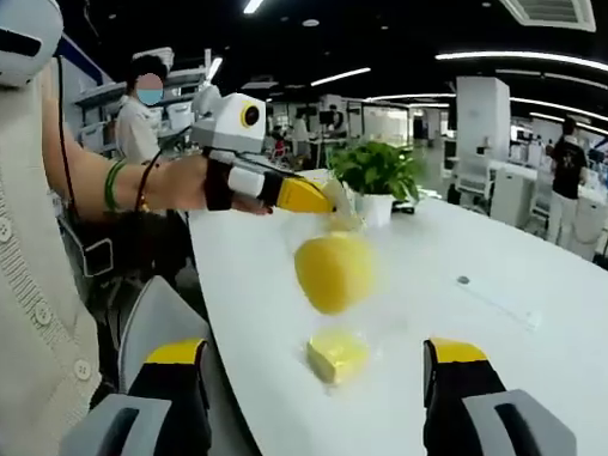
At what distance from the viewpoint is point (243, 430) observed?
0.285m

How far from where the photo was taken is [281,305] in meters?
0.558

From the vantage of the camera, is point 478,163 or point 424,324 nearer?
point 424,324

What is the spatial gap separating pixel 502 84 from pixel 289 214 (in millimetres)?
5811

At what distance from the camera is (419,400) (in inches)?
11.69

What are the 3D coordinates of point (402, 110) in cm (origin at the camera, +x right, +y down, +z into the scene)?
(221.6, -269.3, 498.9)

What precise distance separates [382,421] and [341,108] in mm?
6229

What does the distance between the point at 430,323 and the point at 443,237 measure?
1.543 feet

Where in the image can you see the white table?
(553, 369)

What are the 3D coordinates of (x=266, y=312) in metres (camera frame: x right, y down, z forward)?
(-0.085, 0.189, 0.537)

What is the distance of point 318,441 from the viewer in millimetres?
260

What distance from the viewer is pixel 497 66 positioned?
123.51 inches

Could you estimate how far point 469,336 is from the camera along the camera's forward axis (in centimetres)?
39.6

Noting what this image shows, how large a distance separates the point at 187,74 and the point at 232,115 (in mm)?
2344

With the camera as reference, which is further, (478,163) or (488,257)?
(478,163)

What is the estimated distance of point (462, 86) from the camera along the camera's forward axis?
13.352 feet

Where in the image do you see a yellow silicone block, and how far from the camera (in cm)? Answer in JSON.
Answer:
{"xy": [334, 271], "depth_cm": 21.3}

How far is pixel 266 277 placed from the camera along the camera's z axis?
0.672 metres

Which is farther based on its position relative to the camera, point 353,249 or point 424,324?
point 424,324

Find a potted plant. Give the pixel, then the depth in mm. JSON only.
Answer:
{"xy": [380, 171], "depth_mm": 830}
